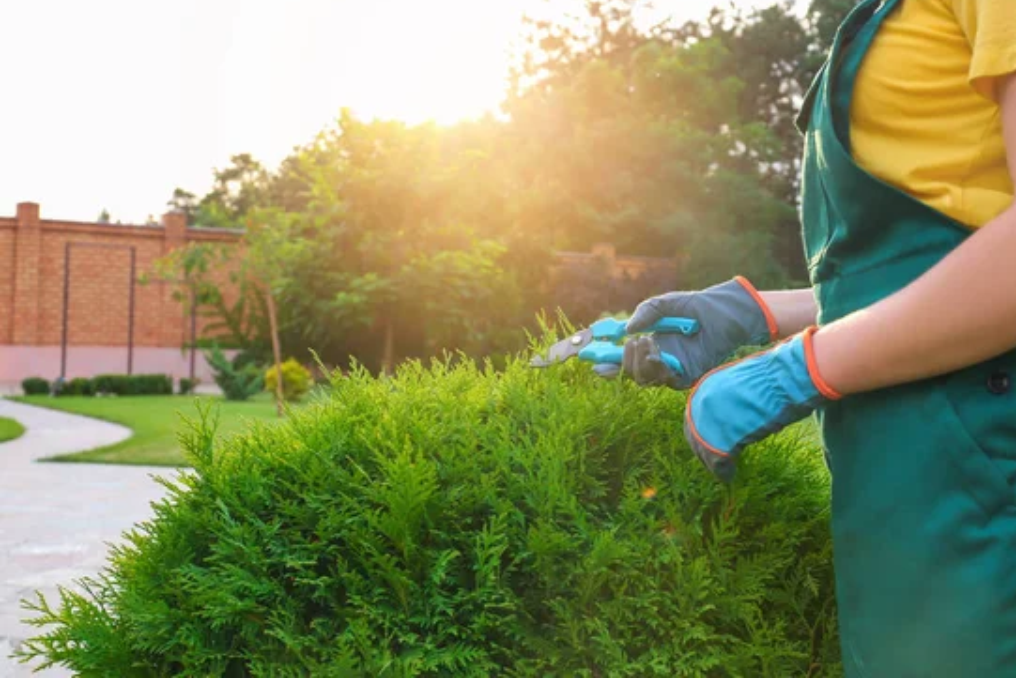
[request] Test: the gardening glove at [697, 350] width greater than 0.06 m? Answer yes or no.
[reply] yes
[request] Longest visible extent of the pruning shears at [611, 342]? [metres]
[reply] 0.21
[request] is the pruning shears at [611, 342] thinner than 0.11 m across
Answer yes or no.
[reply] yes
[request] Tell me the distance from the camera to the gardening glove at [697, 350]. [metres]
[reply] 1.76
